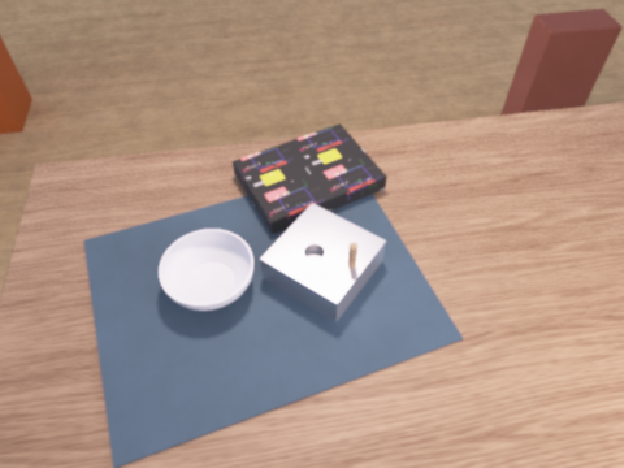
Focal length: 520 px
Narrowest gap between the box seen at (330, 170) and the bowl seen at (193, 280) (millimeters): 39
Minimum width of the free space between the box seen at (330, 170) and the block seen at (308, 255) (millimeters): 6
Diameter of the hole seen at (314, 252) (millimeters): 19
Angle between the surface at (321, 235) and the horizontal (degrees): 0
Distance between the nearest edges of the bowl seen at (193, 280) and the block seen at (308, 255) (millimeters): 6
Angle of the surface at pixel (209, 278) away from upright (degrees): 90
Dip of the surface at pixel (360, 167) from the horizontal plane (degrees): 0
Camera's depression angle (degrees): 51
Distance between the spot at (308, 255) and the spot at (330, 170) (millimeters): 117
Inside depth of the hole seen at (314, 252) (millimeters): 11
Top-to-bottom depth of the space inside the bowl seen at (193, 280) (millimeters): 26
